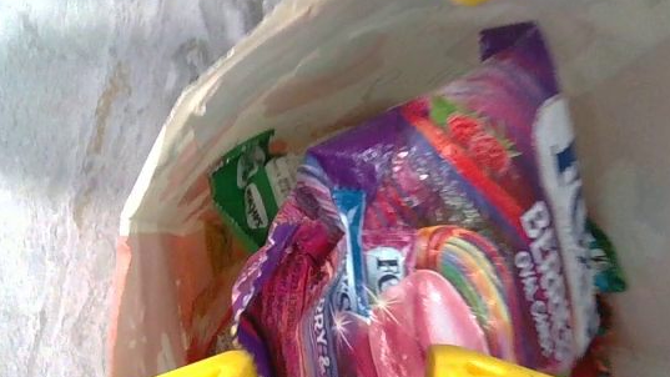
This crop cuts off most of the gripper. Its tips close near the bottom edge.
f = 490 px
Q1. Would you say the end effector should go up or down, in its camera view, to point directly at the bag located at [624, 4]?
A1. Up.

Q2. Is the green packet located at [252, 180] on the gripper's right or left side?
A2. Left.

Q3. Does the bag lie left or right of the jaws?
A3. Right.

